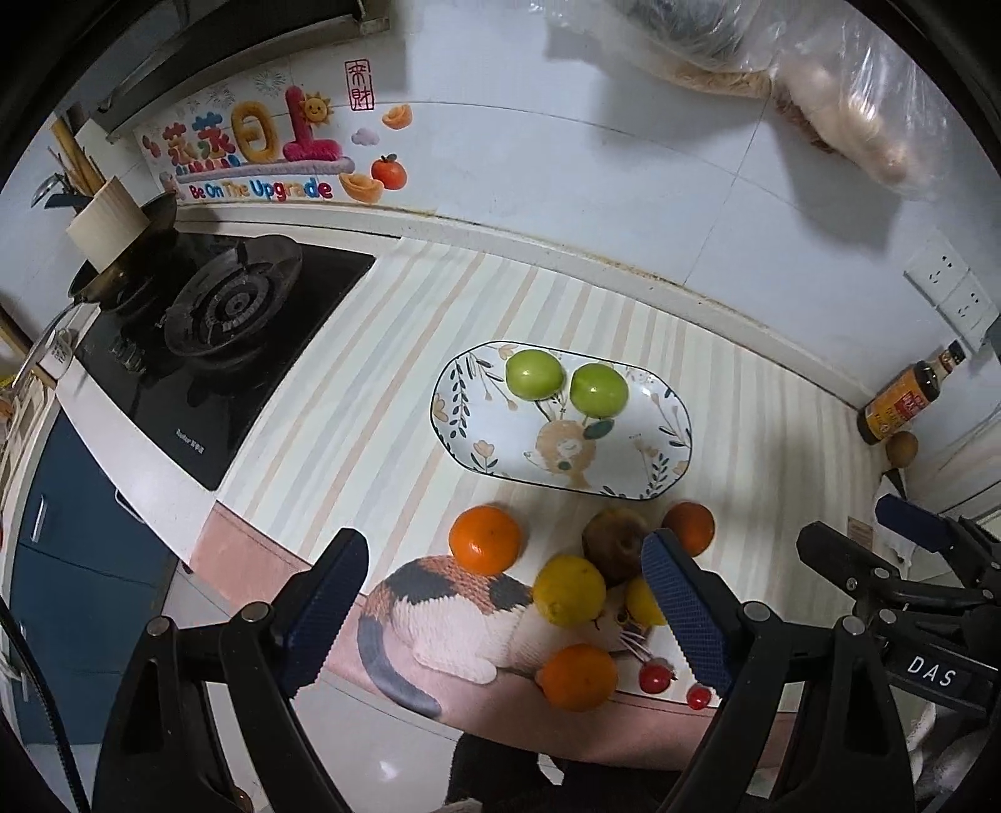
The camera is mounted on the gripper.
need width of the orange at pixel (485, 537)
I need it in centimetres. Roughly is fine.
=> 6 centimeters
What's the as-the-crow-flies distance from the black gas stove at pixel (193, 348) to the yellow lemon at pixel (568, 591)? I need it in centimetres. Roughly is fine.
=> 55 centimeters
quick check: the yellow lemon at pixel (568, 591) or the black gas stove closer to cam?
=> the yellow lemon
